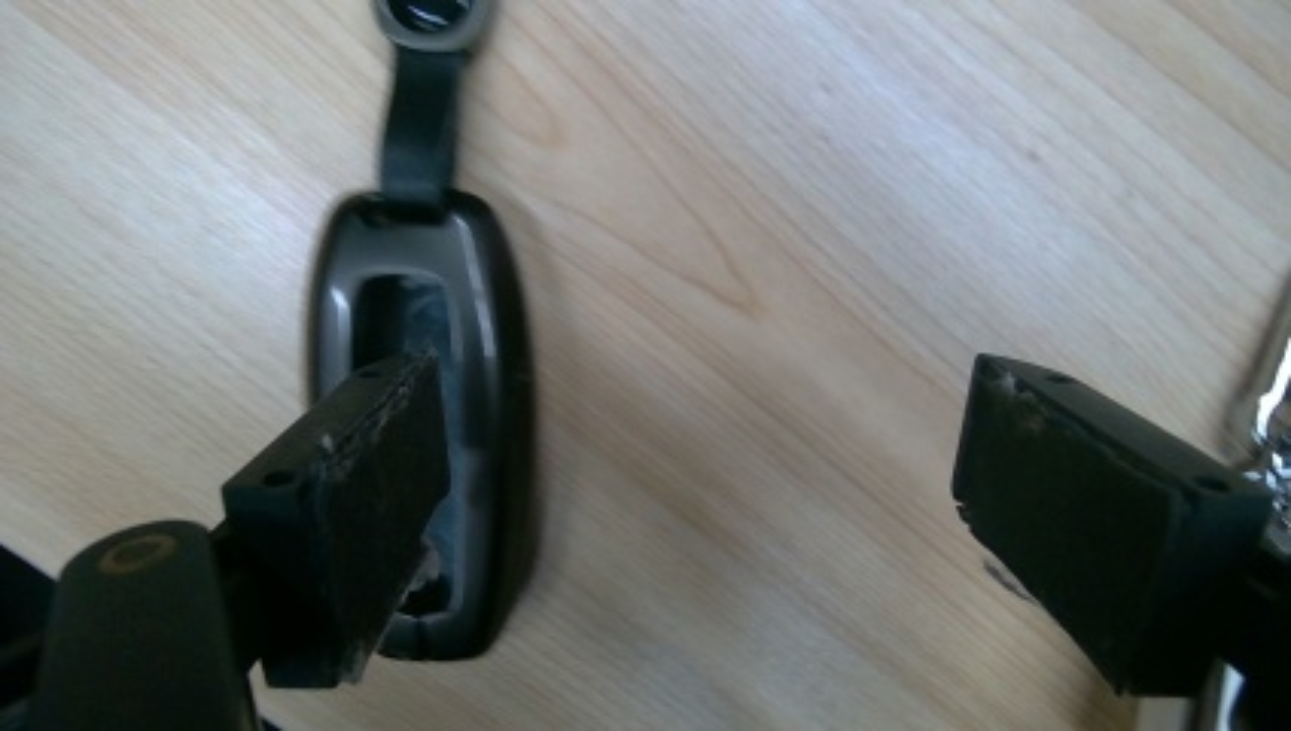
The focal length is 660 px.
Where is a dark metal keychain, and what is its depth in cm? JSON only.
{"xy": [418, 281], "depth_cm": 11.4}
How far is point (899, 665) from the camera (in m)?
0.140
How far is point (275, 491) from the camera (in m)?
0.062
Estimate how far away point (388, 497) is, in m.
0.078
